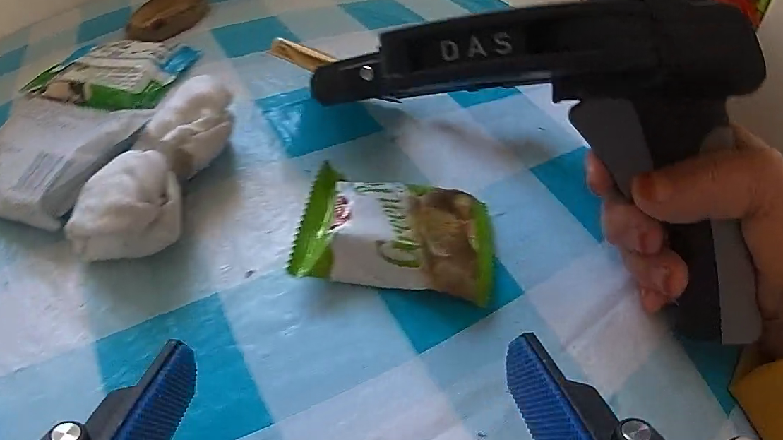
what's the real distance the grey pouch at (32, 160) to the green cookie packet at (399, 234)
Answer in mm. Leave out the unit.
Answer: 182
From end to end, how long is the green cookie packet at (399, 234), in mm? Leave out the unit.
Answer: 80
